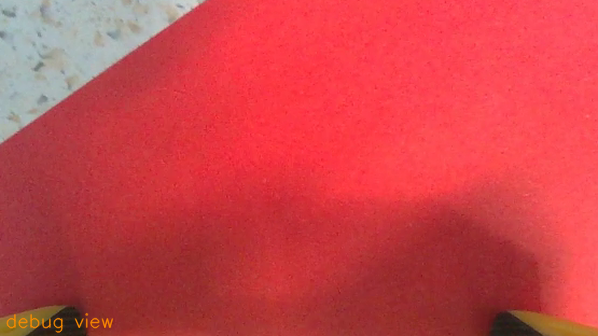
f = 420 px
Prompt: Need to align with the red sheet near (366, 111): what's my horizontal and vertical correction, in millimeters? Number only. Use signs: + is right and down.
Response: [+16, -45]

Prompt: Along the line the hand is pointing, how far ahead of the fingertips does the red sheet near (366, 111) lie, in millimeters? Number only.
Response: 16

